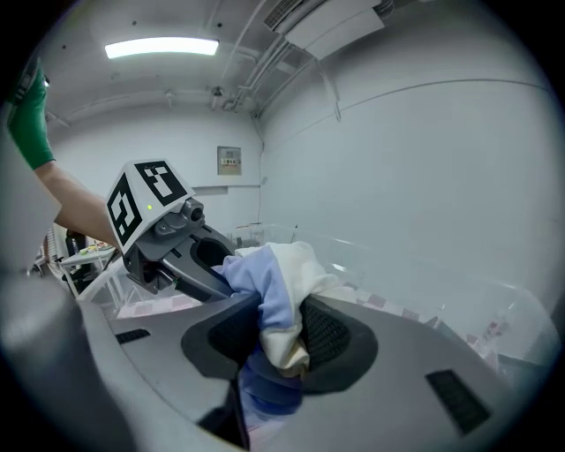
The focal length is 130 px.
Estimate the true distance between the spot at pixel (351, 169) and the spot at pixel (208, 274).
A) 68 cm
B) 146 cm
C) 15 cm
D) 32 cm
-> B
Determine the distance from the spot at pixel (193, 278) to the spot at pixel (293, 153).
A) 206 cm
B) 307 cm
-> A
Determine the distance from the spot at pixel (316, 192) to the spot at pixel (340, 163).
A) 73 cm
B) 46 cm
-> B
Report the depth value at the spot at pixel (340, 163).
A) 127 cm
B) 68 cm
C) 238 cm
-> A
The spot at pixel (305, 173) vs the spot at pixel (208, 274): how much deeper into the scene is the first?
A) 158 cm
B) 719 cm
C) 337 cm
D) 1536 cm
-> A
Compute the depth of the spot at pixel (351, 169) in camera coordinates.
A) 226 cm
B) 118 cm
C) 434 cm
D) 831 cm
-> B
